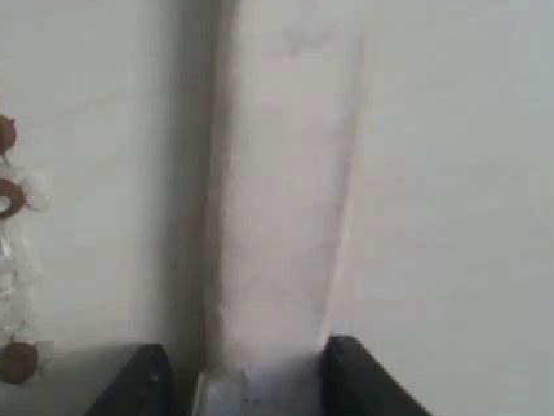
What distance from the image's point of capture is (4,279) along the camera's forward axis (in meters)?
0.119

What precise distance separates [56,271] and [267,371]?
0.145 feet

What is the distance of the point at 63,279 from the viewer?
120 mm

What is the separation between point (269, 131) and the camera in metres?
0.109

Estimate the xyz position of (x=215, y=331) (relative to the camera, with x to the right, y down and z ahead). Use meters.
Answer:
(-0.011, 0.022, 0.114)

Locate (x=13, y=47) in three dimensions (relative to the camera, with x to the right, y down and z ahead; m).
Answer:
(-0.047, -0.029, 0.112)

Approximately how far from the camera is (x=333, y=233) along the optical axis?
0.115 m

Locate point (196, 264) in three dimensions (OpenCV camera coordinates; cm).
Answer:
(-1.5, 1.1, 12.1)

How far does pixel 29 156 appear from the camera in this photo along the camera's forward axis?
116mm

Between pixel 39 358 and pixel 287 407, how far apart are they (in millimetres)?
49

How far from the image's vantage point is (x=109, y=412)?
93 mm

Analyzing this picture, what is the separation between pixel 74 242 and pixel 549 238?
3.53 inches

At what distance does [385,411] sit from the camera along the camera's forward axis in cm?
9.4

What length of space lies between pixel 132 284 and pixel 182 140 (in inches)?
1.16

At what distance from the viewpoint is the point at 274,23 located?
0.107m

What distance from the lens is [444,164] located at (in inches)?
4.74

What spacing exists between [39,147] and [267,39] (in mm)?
46

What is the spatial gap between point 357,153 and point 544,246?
4.0cm
